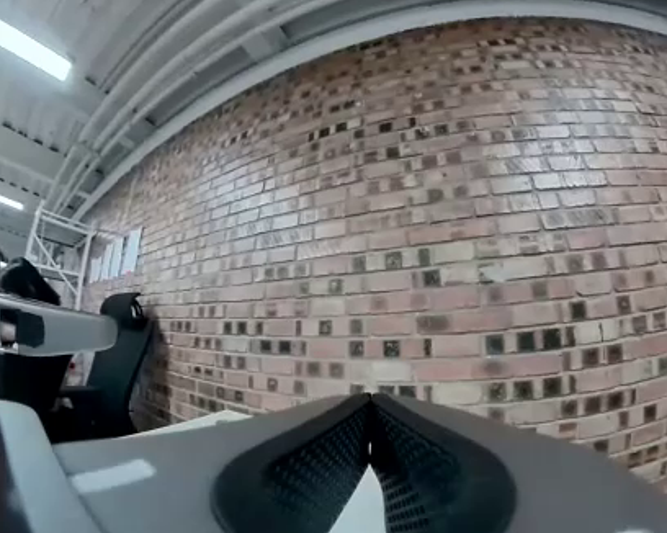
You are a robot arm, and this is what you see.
Operator: Depth estimate for the spot at (249, 267), please. Answer in m. A rough figure will do.
Robot: 0.85 meters
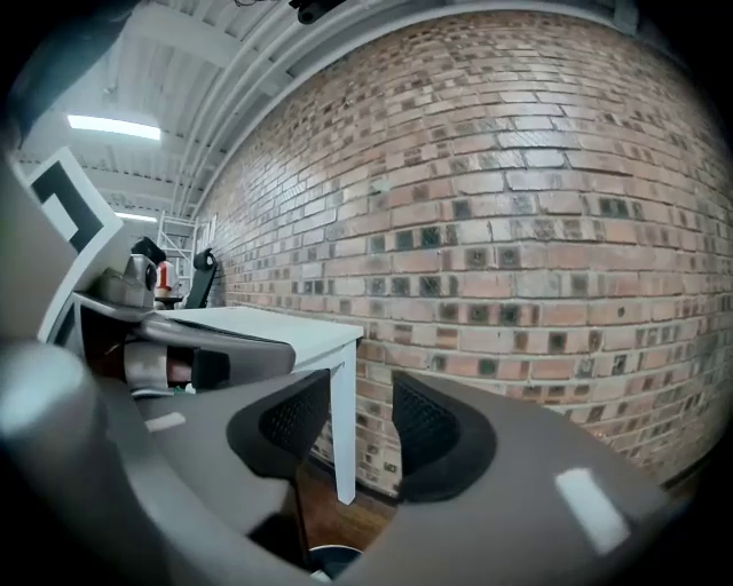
Operator: Depth estimate for the spot at (228, 264), please. Answer in m. A rough figure will do.
Robot: 1.03 meters
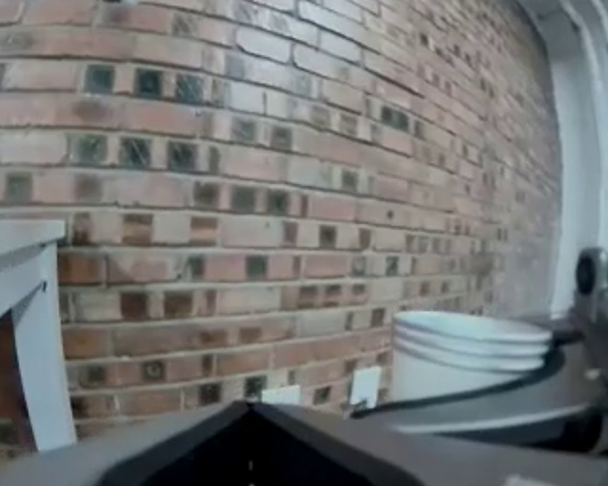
Operator: Depth estimate for the spot at (272, 99), please. Answer in m. A rough figure will do.
Robot: 0.48 meters
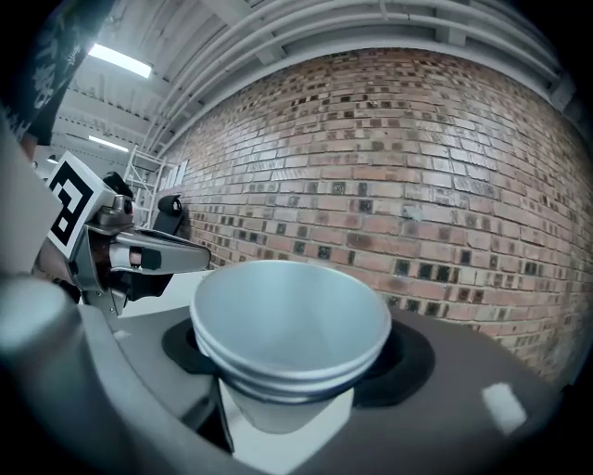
Operator: Depth estimate for the spot at (396, 292), please. Answer in m. A rough figure will do.
Robot: 0.35 meters
